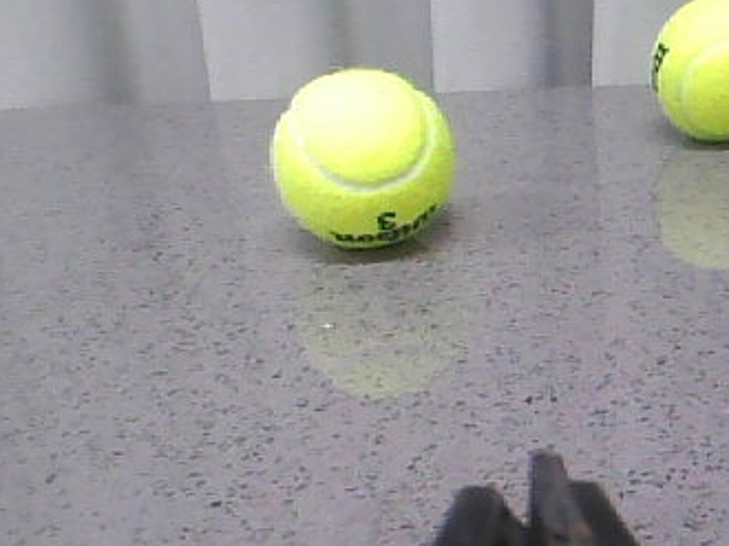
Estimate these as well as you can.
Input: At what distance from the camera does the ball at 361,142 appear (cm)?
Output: 40.4
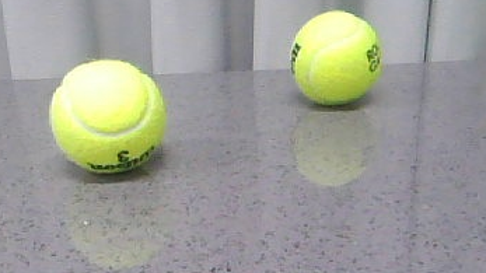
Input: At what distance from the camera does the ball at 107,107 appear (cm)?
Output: 40.5
